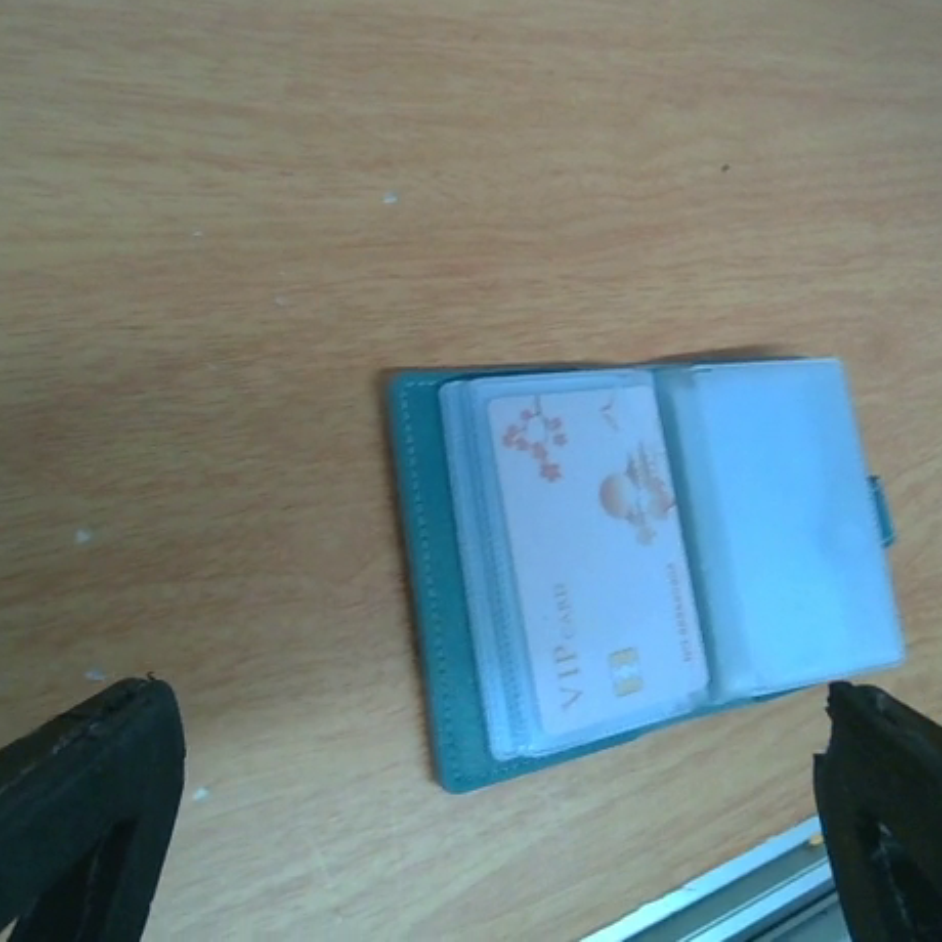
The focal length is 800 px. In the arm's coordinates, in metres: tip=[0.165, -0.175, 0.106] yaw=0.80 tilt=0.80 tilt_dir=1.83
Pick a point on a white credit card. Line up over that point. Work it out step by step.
White credit card: at (611, 625)
Going straight down, the gripper lands at: (291, 673)
Gap right in the image ≈ 0.079 m
Gap up in the image ≈ 0.012 m
Image right, in the arm's axes = (cos(yaw), sin(yaw)) = (cos(0.80), sin(0.80)) = (0.697, 0.717)
Image up, in the arm's axes = (-sin(yaw), cos(yaw)) = (-0.717, 0.697)
Move = gap right · image right + gap up · image up = 0.079 · (0.697, 0.717) + 0.012 · (-0.717, 0.697) = (0.046, 0.065) m
Target = tip + move = (0.165, -0.175) + (0.046, 0.065) = (0.211, -0.110) m
Length of the move = √(0.046² + 0.065²) = 0.080 m
Lined up already (within 0.02 m)? 0.080 ≥ 0.02, so no
